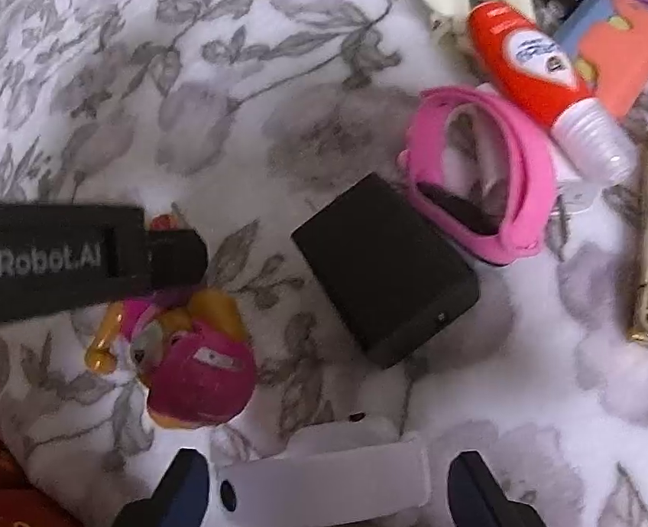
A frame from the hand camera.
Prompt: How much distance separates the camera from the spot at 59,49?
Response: Its depth is about 12.7 inches.

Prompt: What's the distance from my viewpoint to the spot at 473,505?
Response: Around 3.5 inches.

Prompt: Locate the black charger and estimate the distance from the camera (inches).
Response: 383,269, 5.5 inches

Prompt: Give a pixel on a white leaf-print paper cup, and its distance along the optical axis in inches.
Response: The camera can't see the white leaf-print paper cup from here.

